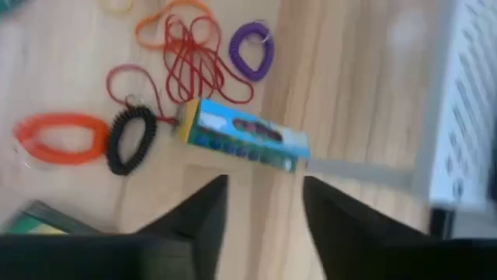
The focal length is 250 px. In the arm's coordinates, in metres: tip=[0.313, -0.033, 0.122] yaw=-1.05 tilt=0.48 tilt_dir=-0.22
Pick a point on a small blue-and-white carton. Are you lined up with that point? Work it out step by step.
Small blue-and-white carton: at (242, 134)
Going straight down, the gripper lands at: (209, 159)
Offset right in the picture ≈ -0.003 m
Offset up in the picture ≈ 0.023 m
Picture right, in the arm's axes = (cos(yaw), sin(yaw)) = (cos(-1.05), sin(-1.05)) = (0.498, -0.867)
Picture up, in the arm's axes = (-sin(yaw), cos(yaw)) = (0.867, 0.498)
Move = offset right × picture right + offset up × picture up = -0.003 × (0.498, -0.867) + 0.023 × (0.867, 0.498) = (0.018, 0.014) m
Target = tip + move = (0.313, -0.033) + (0.018, 0.014) = (0.331, -0.019) m
Length of the move = √(0.018² + 0.014²) = 0.023 m
Lined up (within 0.02 m)? 0.023 ≥ 0.02, so no
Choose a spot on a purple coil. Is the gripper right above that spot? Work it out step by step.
Purple coil: at (254, 50)
Going straight down, the gripper lands at: (209, 159)
Offset right in the picture ≈ 0.045 m
Offset up in the picture ≈ 0.108 m
Picture right, in the arm's axes = (cos(yaw), sin(yaw)) = (cos(-1.05), sin(-1.05)) = (0.498, -0.867)
Picture up, in the arm's axes = (-sin(yaw), cos(yaw)) = (0.867, 0.498)
Move = offset right × picture right + offset up × picture up = 0.045 × (0.498, -0.867) + 0.108 × (0.867, 0.498) = (0.116, 0.015) m
Target = tip + move = (0.313, -0.033) + (0.116, 0.015) = (0.429, -0.018) m
Length of the move = √(0.116² + 0.015²) = 0.117 m
Lined up (within 0.02 m)? 0.117 ≥ 0.02, so no
